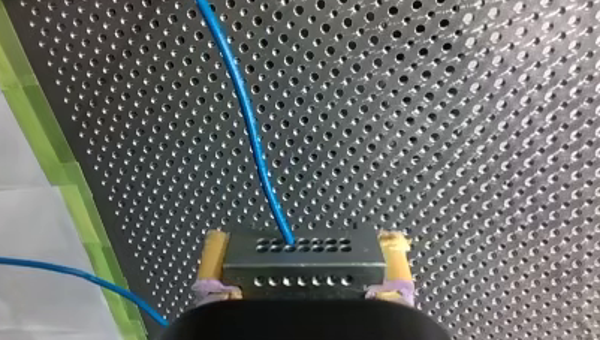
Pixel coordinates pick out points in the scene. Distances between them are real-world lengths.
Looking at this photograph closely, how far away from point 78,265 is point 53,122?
20.0cm

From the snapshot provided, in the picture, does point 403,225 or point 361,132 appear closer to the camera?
point 361,132

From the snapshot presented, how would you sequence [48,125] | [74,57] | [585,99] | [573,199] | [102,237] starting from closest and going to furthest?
[585,99] → [573,199] → [74,57] → [48,125] → [102,237]

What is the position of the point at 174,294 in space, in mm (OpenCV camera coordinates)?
(-161, 159, 575)

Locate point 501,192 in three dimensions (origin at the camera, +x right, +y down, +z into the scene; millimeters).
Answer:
(196, 22, 439)

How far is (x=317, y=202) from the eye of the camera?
0.481 meters

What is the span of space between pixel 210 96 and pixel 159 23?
82 millimetres

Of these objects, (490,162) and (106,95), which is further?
(106,95)

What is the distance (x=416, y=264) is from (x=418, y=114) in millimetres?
169

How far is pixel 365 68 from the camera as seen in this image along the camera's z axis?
41.6cm

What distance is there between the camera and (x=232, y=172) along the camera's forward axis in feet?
1.598

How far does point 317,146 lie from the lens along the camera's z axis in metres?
0.456

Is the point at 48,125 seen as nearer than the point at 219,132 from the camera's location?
No

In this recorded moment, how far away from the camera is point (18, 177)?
21.58 inches

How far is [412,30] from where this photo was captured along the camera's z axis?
0.396 m

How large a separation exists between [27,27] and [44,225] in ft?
0.810

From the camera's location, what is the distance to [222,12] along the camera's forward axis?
42.1cm

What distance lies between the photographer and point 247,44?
42.7cm

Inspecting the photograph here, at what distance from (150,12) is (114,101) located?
0.104 meters

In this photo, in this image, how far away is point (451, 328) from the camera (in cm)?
51.4

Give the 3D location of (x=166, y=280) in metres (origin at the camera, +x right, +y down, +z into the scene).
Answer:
(-0.168, 0.140, 0.567)

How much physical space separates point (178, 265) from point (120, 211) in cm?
9.5

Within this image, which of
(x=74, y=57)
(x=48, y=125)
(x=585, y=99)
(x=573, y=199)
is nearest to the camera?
(x=585, y=99)
